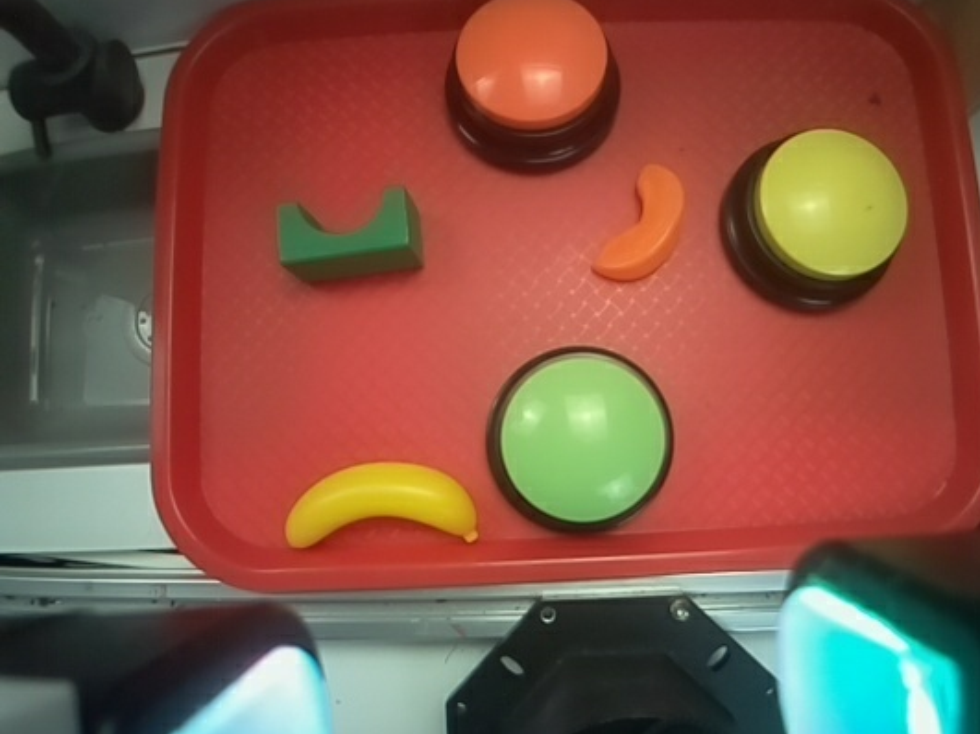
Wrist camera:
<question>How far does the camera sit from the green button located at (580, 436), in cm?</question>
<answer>25.8</answer>
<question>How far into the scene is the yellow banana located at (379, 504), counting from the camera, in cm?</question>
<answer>26.6</answer>
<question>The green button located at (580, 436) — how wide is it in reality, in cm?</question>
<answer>8.0</answer>
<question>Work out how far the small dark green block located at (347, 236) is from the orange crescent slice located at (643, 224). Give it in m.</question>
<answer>0.135</answer>
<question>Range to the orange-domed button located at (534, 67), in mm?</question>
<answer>265</answer>
